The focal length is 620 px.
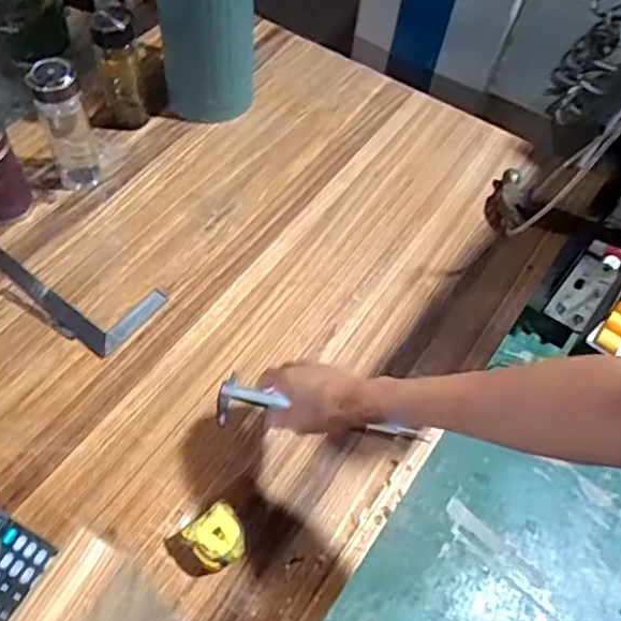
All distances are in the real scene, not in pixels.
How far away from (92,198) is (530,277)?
706mm

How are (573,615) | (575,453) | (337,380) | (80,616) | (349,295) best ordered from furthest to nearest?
(573,615)
(349,295)
(337,380)
(575,453)
(80,616)

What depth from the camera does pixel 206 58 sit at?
3.276ft

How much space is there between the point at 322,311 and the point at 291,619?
403 millimetres

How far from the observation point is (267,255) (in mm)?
982

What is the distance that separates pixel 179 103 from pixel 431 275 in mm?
533

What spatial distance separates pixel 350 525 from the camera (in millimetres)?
753

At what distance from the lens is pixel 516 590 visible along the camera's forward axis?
152.5cm

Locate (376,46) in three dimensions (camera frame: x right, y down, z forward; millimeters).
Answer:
(168, -678, 1605)

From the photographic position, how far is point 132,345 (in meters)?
0.842

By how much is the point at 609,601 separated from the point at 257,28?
4.942ft

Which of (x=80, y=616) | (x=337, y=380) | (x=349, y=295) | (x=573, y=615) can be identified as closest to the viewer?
(x=80, y=616)

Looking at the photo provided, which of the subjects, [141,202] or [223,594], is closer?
[223,594]

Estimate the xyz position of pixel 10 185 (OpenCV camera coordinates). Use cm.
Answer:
(-45.3, -19.0, 90.0)

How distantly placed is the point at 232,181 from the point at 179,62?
8.40 inches

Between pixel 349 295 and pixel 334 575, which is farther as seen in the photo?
pixel 349 295

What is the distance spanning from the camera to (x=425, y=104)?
1190 millimetres

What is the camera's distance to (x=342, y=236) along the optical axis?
102.1 cm

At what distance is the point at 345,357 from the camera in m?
0.883

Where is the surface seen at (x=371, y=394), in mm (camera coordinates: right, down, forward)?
(54, 76, 579)

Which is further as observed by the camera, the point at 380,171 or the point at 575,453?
the point at 380,171

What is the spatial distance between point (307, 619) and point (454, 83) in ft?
4.393

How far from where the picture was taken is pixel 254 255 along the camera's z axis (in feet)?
3.218
